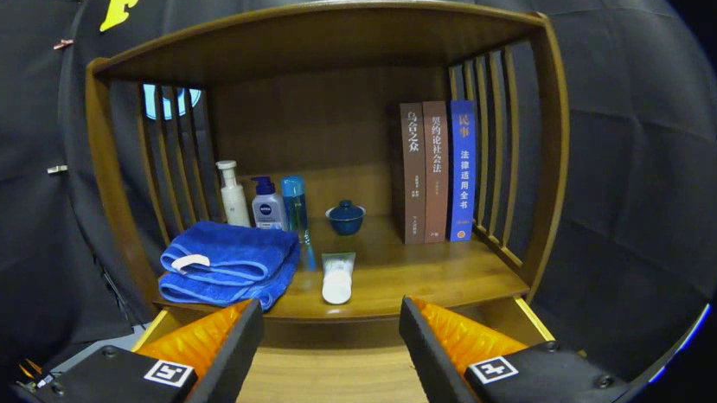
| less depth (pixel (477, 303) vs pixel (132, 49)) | Pixel (132, 49). |
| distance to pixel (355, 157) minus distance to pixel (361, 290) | 22.1 centimeters. |
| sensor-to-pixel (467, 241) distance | 48.0 centimeters. |
